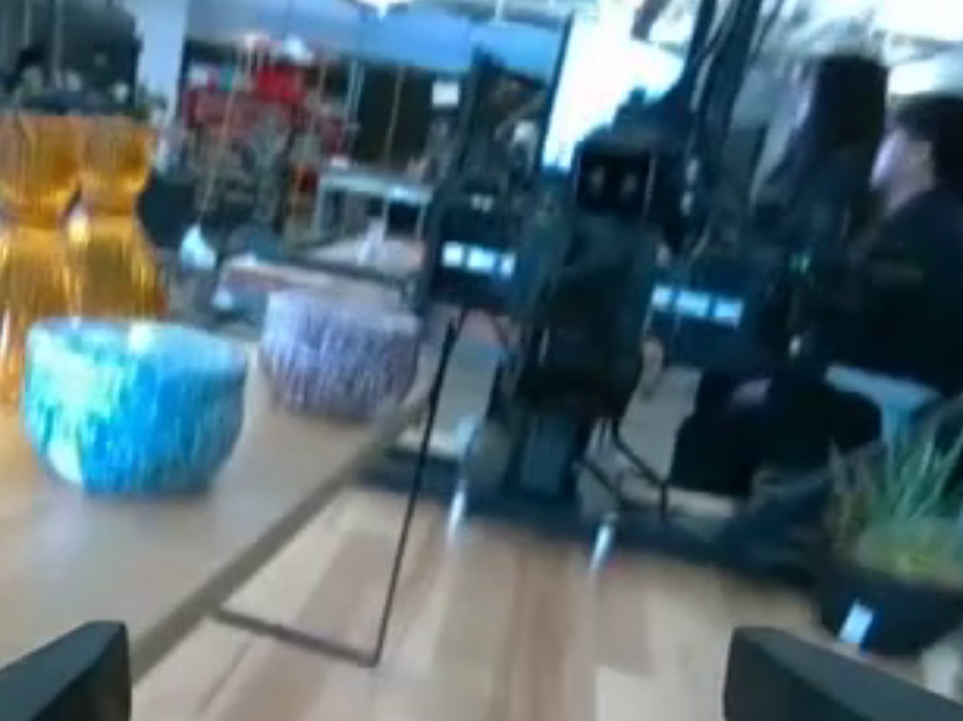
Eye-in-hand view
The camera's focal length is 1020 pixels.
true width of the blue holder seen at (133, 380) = 6.2 cm.
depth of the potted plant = 62.6 cm.
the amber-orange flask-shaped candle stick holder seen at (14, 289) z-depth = 35.6 cm.
